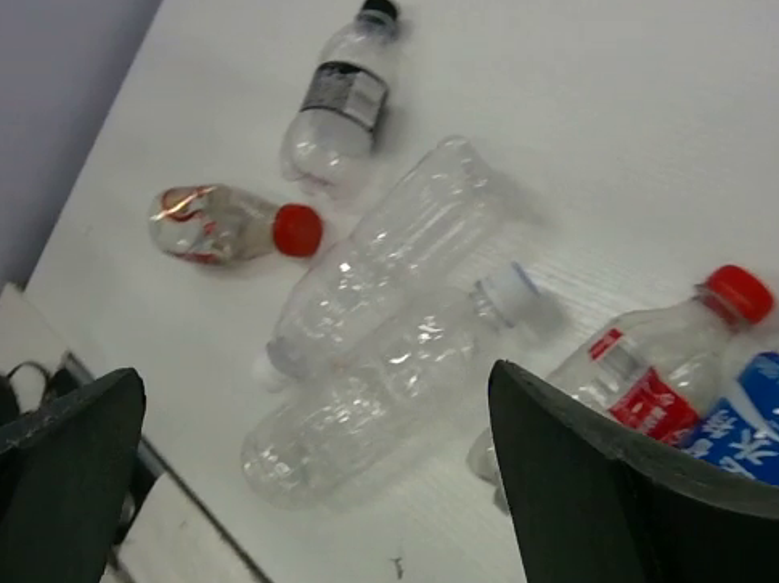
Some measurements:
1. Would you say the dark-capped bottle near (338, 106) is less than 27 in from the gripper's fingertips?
yes
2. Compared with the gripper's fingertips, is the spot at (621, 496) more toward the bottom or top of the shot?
bottom
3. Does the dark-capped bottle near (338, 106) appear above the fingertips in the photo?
yes
